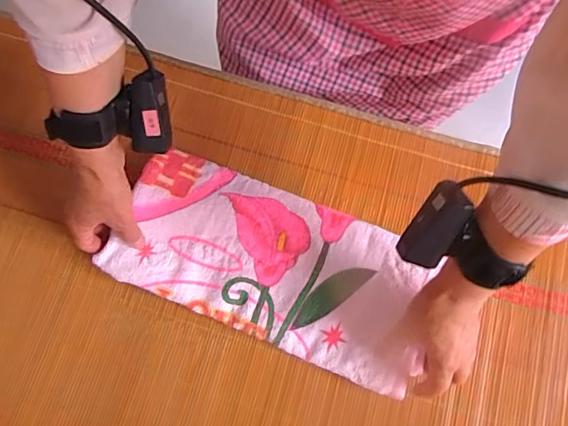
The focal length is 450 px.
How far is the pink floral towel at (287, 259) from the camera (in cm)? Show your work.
Edges: (110, 236), (420, 371)
Real size ≈ 37.7 cm
Apparent size = √((420 - 110)² + (371 - 236)²) = 338 px
Depth = focal length × real size / apparent size = 450 × 37.7 / 338 = 50.2 cm
